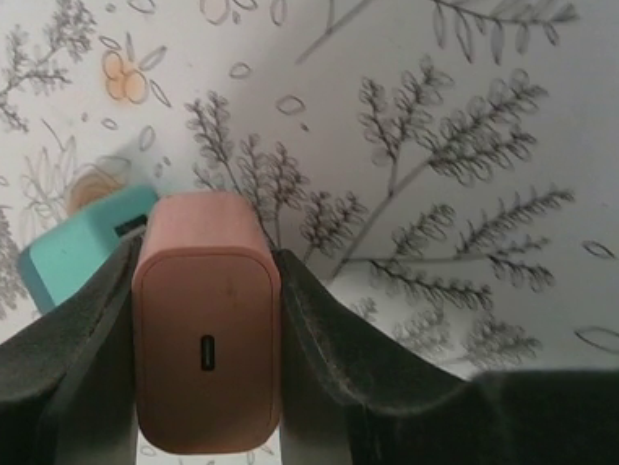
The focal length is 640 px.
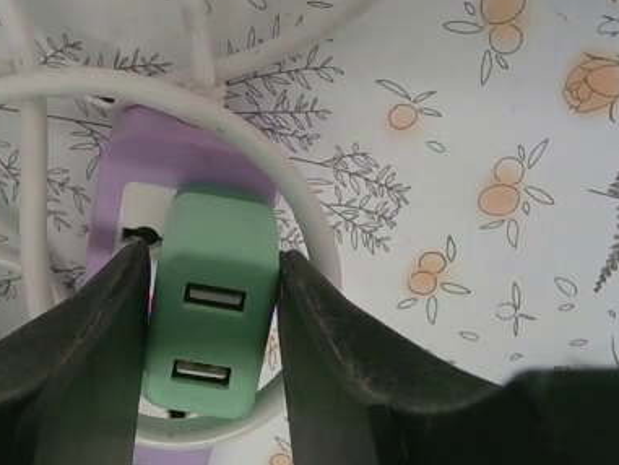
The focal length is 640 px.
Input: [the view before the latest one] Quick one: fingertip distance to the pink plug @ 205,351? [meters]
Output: 0.03
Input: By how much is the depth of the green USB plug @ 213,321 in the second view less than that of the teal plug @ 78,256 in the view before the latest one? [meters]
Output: 0.04
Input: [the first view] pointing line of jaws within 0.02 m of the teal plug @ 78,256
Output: Nope
